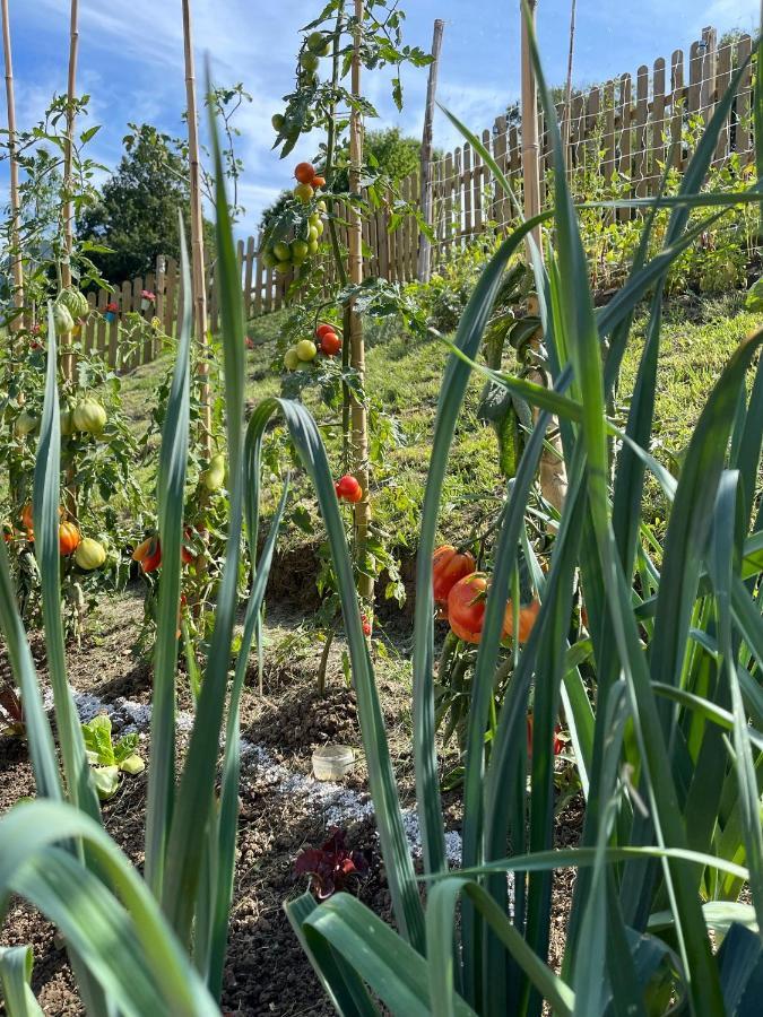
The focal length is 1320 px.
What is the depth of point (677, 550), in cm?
151.8
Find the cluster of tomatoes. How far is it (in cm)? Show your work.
Pixel: (305, 233)
Endpoints: (284, 275), (314, 167)
Size in pixels = √((314 - 284)² + (275 - 167)²) = 112 px
Physical size ≈ 24.8 cm
Distance = focal length × physical size / size in pixels = 1320 × 24.8 / 112 = 292.3 cm
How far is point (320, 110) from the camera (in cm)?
288.5
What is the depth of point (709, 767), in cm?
155.2
